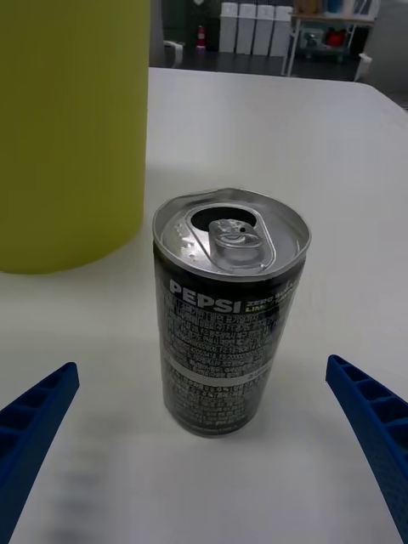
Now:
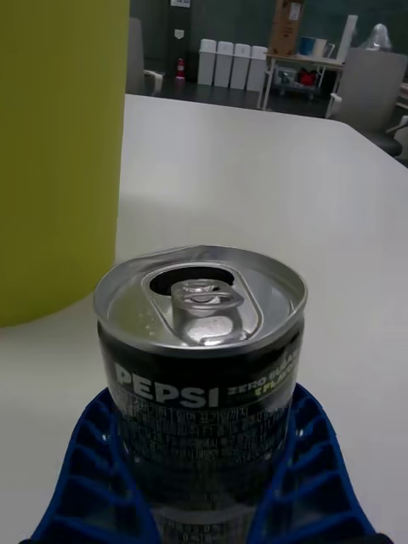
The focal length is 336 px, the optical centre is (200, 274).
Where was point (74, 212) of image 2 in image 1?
[112, 171]
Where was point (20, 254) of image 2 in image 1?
[70, 207]
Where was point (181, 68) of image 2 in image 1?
[202, 36]
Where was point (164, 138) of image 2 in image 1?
[186, 109]
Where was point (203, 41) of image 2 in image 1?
[224, 5]
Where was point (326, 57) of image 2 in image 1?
[357, 13]
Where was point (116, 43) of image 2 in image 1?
[143, 21]
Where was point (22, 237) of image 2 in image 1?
[71, 192]
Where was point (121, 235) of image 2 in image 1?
[149, 197]
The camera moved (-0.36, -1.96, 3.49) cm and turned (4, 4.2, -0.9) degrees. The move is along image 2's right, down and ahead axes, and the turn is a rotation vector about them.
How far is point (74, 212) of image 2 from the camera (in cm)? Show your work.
Same point in image 1: (112, 171)
Lens distortion: small
Without the rotation = (112, 171) rotated by (-4, -4.2, 0.9) degrees = (89, 193)
Shift in y = 193 - 212 = -19 px
Pixels from centre = 193 - 274 = -81 px
Depth = (focal length × move down - pixels from centre × move ahead) / shift = (336 × (-1.96) - (-81) × 3.49) / (-19) = (-658.56 - (-282.69)) / (-19) = -375.87 / (-19) = 19.8 cm
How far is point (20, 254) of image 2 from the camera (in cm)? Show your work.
Same point in image 1: (70, 207)
Lens distortion: small
Without the rotation = (70, 207) rotated by (-4, -4.2, 0.9) degrees = (43, 227)
Shift in y = 227 - 254 = -27 px
Pixels from centre = 227 - 274 = -47 px
Depth = (focal length × move down - pixels from centre × move ahead) / shift = (336 × (-1.96) - (-47) × 3.49) / (-27) = (-658.56 - (-164.03)) / (-27) = -494.53 / (-27) = 18.3 cm
